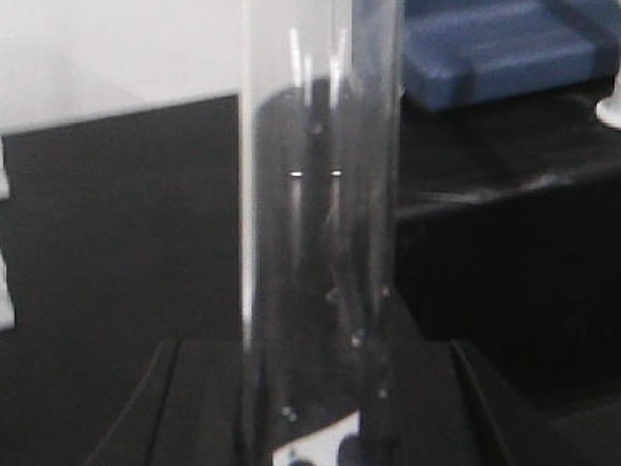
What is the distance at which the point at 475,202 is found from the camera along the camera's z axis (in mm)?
566

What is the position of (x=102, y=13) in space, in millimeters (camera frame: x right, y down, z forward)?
(-162, -171, 616)

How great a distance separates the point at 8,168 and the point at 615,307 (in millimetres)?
502

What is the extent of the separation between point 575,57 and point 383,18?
23.20 inches

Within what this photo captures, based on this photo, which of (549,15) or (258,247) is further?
(549,15)

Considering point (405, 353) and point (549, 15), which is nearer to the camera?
point (405, 353)

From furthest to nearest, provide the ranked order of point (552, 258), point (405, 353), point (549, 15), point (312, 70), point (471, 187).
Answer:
1. point (549, 15)
2. point (552, 258)
3. point (471, 187)
4. point (405, 353)
5. point (312, 70)

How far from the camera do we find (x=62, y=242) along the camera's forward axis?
21.45 inches

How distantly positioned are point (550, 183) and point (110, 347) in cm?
32.6

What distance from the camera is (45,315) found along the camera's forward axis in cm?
49.3

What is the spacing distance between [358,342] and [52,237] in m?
0.485

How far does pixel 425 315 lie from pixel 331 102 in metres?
0.537

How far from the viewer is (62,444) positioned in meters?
0.423

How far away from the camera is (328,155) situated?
0.090m

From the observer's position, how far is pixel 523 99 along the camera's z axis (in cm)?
65.5

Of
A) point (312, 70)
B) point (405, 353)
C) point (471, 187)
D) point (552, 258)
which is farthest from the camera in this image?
point (552, 258)

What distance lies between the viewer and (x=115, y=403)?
0.440 m

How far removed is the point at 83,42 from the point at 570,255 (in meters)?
0.416

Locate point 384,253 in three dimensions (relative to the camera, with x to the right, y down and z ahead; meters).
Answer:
(0.009, 0.003, 0.101)

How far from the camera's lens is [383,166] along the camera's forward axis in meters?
0.096

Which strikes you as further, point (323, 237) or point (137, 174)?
point (137, 174)

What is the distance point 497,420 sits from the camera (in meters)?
0.093

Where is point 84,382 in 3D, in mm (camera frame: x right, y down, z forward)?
(-126, 83, 453)
